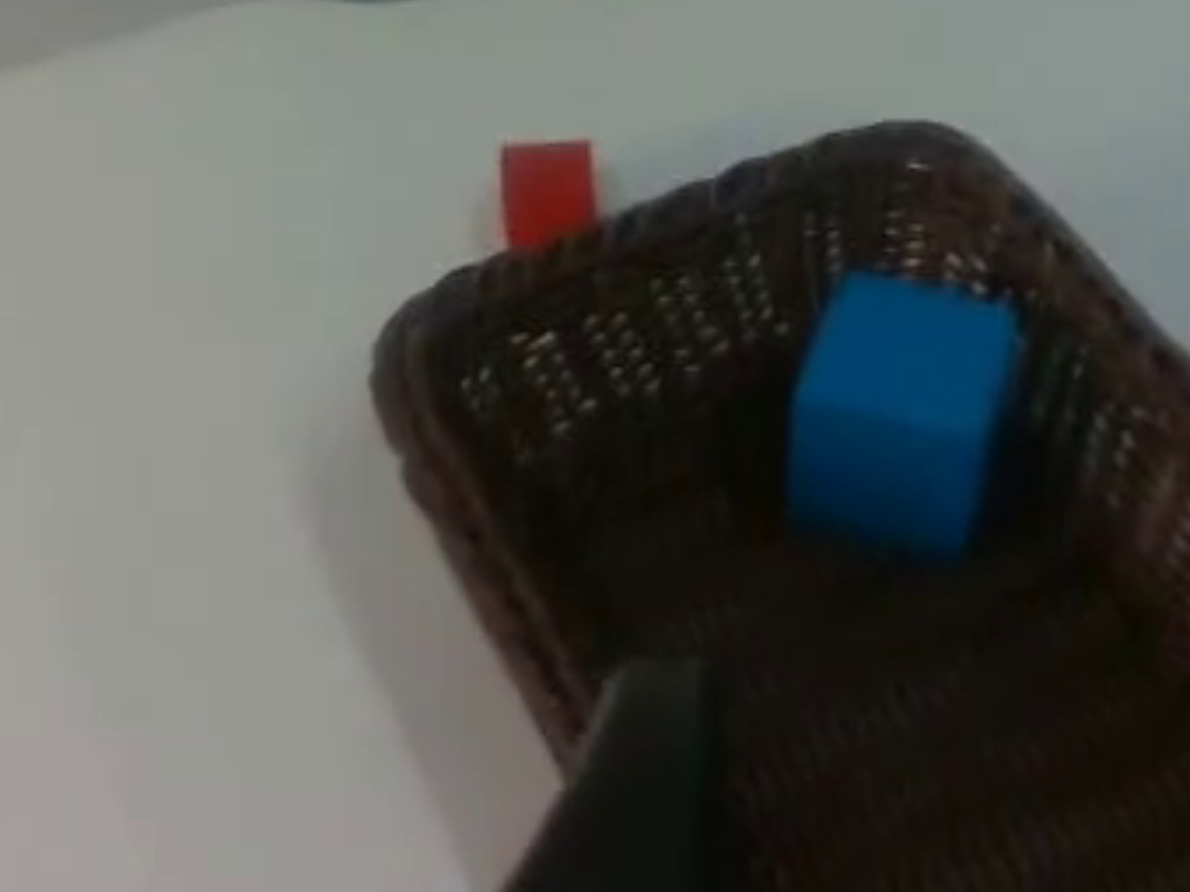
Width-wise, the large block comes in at 0.054 m.
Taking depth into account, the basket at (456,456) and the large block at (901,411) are 0.113 m apart.
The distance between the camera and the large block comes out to 0.546 m.
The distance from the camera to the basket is 0.537 m.
